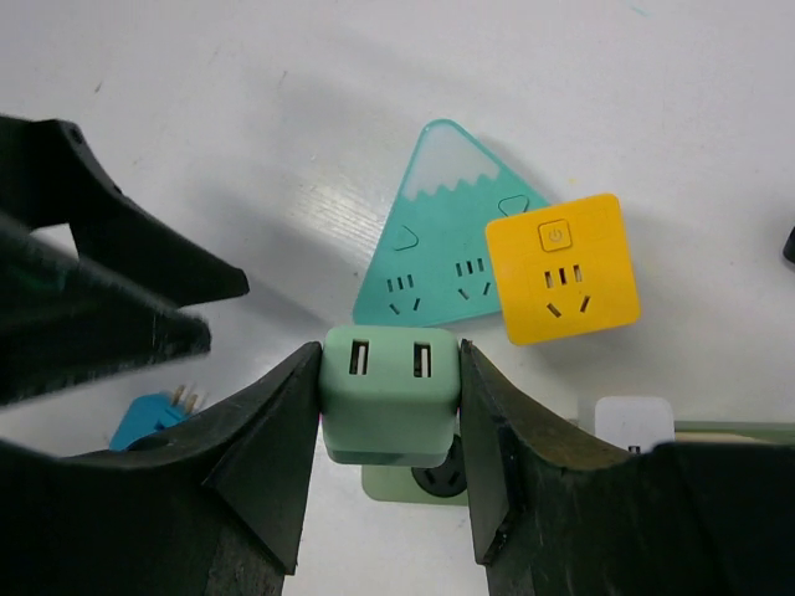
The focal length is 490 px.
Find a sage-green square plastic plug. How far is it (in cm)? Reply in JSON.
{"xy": [390, 379], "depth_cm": 13.4}
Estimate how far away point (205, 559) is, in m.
0.067
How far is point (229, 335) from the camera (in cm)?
34.6
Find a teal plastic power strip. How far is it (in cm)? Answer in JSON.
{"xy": [429, 276], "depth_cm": 28.6}
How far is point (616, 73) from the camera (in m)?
0.312
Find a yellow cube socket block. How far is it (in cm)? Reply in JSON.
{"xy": [562, 263], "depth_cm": 21.6}
